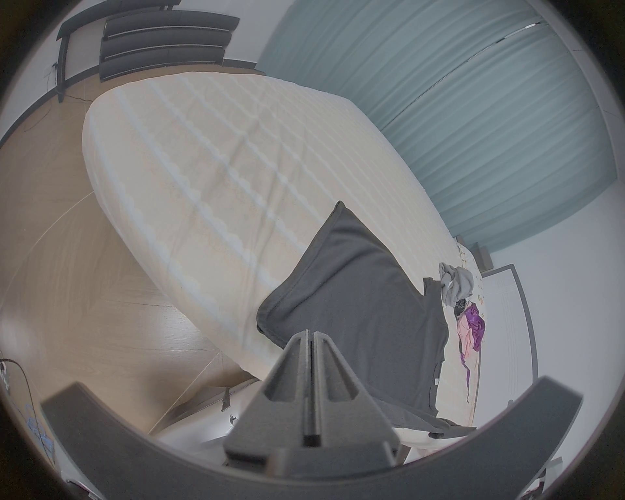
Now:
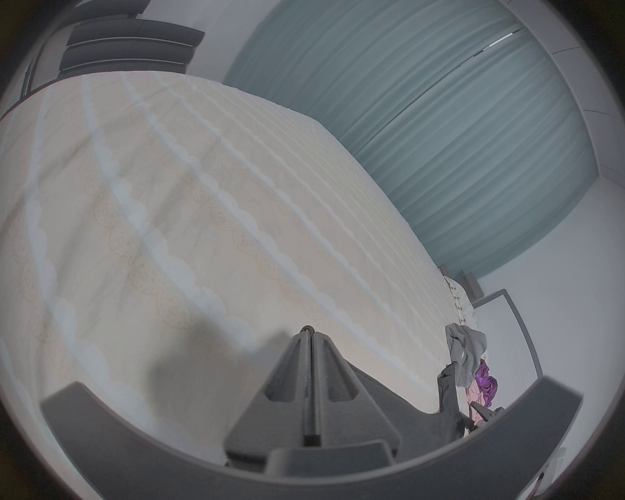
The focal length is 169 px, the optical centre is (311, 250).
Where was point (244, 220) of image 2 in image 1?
[325, 163]
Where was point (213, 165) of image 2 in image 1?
[308, 141]
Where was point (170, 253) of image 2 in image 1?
[307, 168]
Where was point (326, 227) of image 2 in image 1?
[355, 172]
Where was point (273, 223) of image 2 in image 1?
[334, 166]
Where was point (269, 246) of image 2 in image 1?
[334, 173]
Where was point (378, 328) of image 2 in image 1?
[379, 220]
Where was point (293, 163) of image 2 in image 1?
[338, 140]
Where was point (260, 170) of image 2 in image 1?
[325, 144]
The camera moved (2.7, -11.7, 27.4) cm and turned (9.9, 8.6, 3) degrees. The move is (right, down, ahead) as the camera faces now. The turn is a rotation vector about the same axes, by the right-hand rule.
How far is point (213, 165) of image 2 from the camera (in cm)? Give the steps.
In image 1: (308, 141)
Lens distortion: too large to triangulate
Depth by eye ≈ 16.0 cm
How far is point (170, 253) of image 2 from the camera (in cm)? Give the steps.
In image 1: (307, 168)
Lens distortion: too large to triangulate
Depth by eye ≈ 9.6 cm
